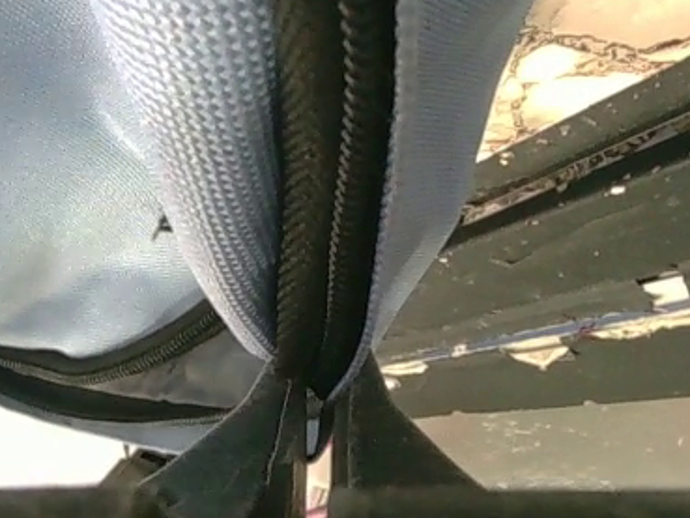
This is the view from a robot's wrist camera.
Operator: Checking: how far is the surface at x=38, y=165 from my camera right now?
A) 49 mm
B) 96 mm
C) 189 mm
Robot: C
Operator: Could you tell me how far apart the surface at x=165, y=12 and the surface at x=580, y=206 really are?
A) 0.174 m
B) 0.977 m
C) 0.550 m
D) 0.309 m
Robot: A
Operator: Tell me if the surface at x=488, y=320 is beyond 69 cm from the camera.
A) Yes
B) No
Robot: B
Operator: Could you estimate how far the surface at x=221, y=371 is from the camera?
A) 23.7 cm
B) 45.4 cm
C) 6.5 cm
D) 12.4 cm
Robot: A
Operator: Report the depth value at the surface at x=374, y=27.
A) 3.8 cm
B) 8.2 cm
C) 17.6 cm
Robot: B
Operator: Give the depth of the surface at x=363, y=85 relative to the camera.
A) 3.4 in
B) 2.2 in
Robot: A
